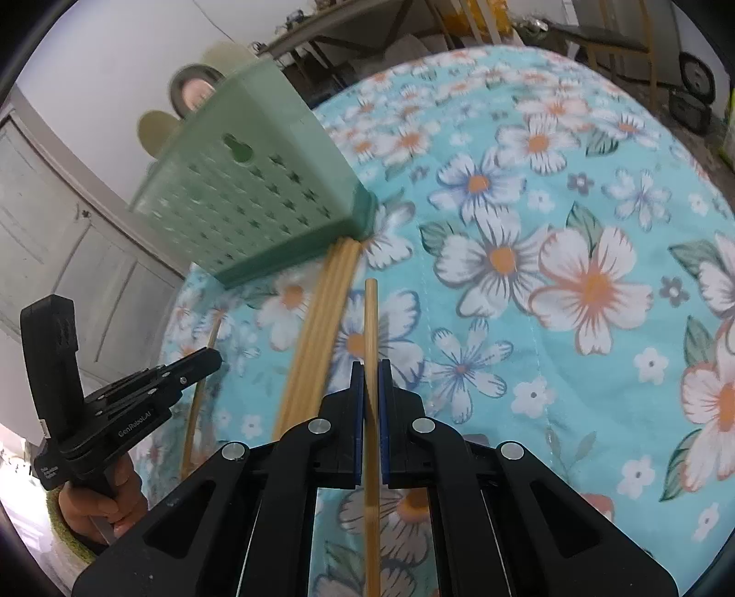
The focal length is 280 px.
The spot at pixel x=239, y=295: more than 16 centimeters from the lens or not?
Yes.

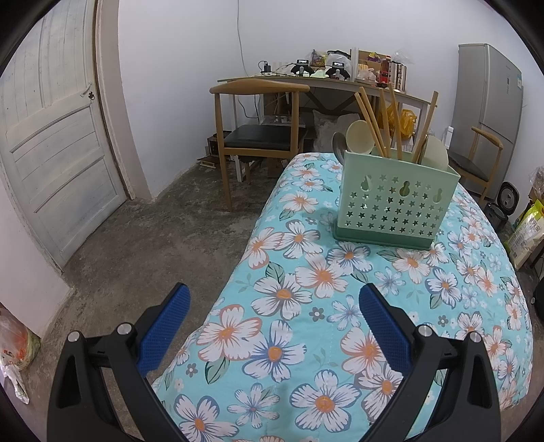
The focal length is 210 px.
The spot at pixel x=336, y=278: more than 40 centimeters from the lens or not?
No.

